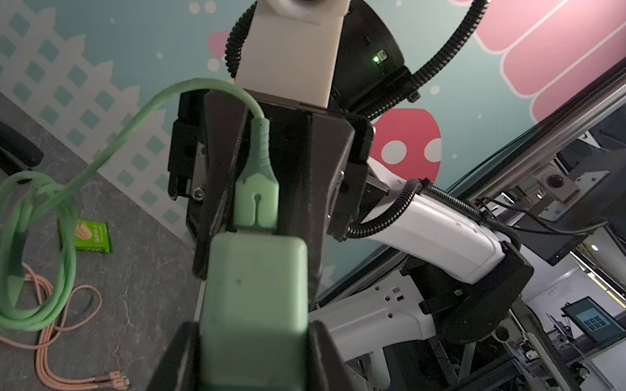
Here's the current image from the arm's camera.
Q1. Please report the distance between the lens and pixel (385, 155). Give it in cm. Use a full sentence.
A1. The camera sees pixel (385, 155) at a depth of 70.4 cm.

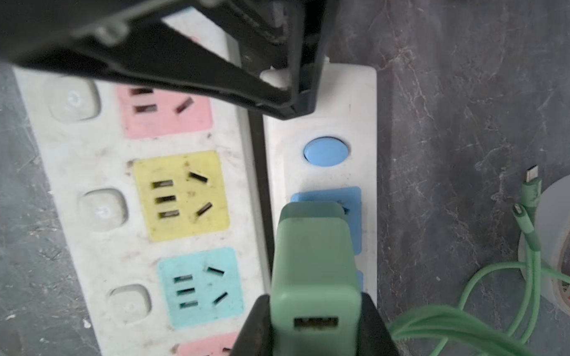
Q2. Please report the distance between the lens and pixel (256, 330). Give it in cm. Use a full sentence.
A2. The camera sees pixel (256, 330) at a depth of 8.1 cm.

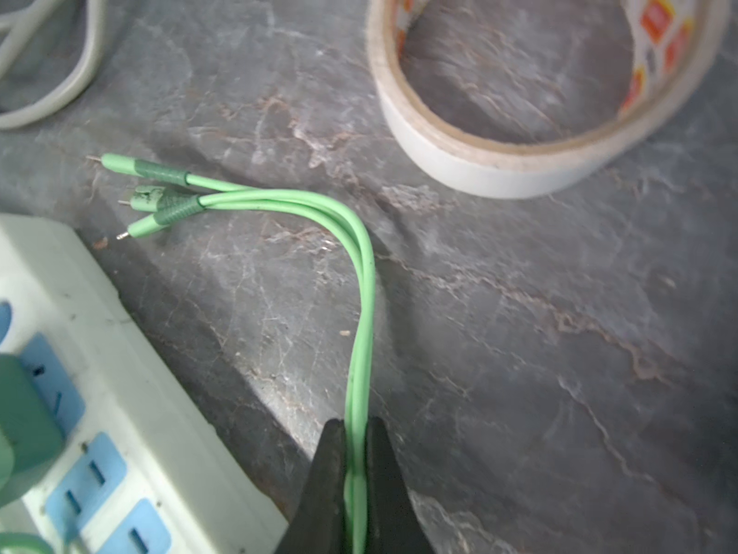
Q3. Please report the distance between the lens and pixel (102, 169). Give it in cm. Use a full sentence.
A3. The camera sees pixel (102, 169) at a depth of 14.2 cm.

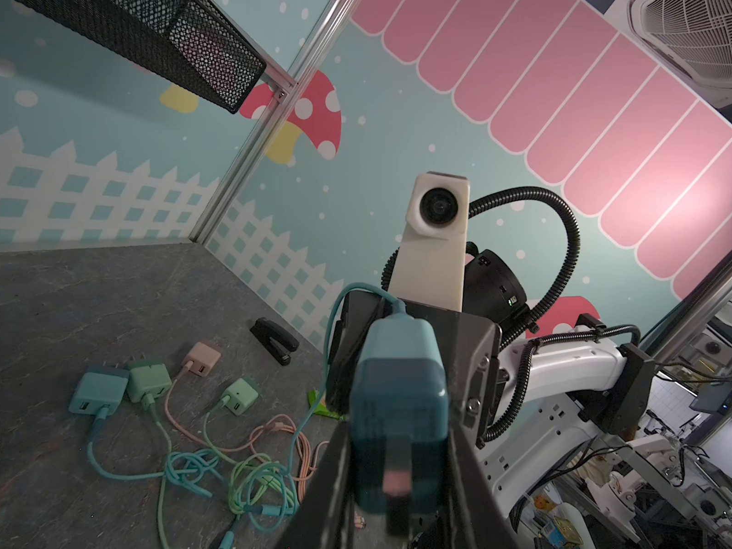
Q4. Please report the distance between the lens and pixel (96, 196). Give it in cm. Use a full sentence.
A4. The camera sees pixel (96, 196) at a depth of 58.0 cm.

